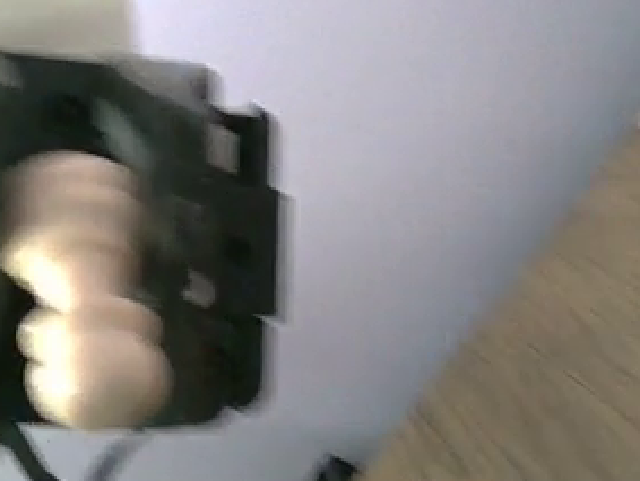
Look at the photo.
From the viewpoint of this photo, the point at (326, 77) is 26.5 inches away.
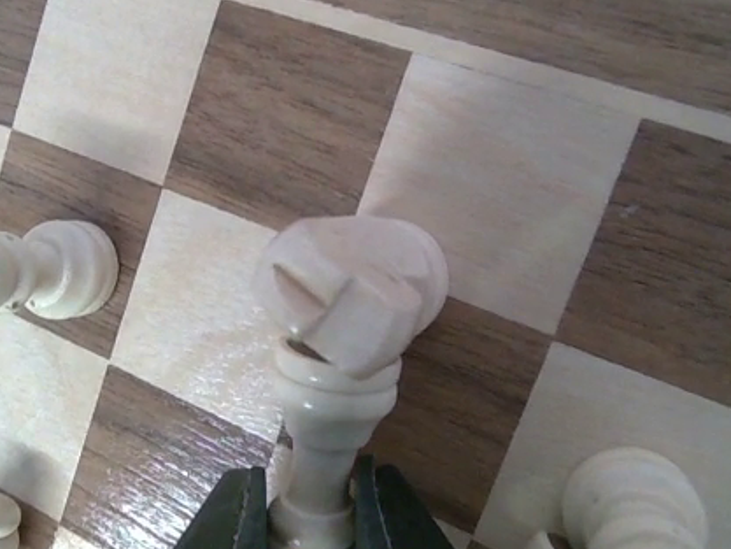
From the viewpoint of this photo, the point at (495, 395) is 3.7 inches away.
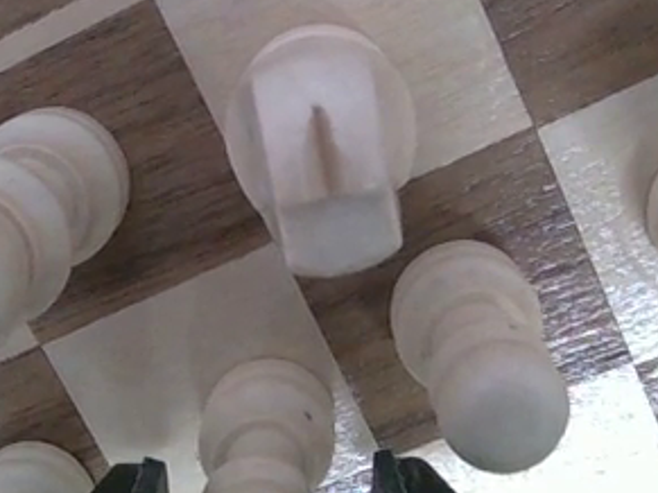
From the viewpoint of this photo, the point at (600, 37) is 3.7 inches away.
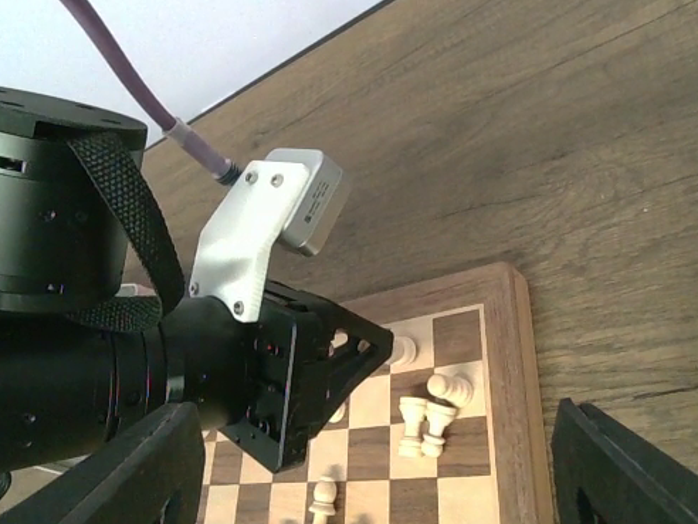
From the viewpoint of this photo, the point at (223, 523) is 15.0 inches away.
